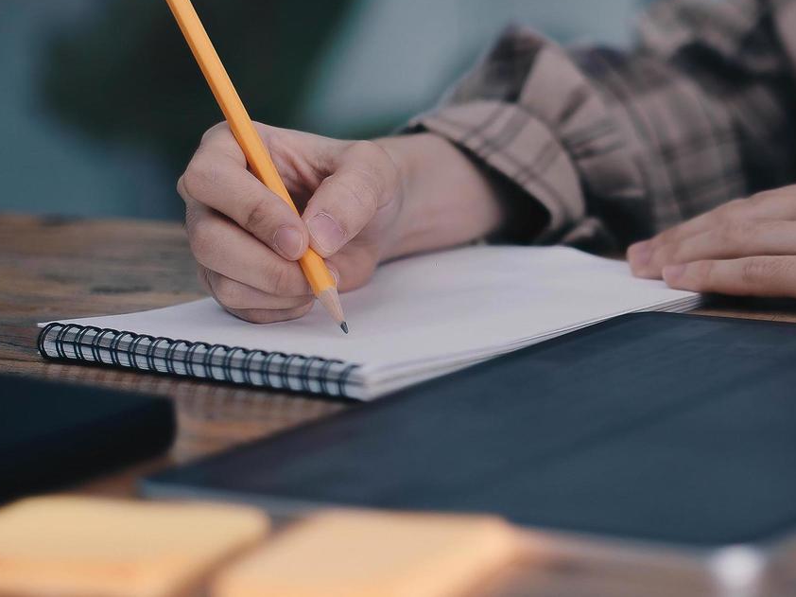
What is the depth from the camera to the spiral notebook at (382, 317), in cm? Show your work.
Opposite edges: (39, 350), (696, 296)
Physical size parallel to the image plane ≈ 23.9 cm
Apparent size = √((696 − 39)² + (350 − 296)²) = 659 px
Focal length ≈ 3690 px
Distance = focal length × physical size / apparent size = 3690 × 23.9 / 659 = 133.8 cm
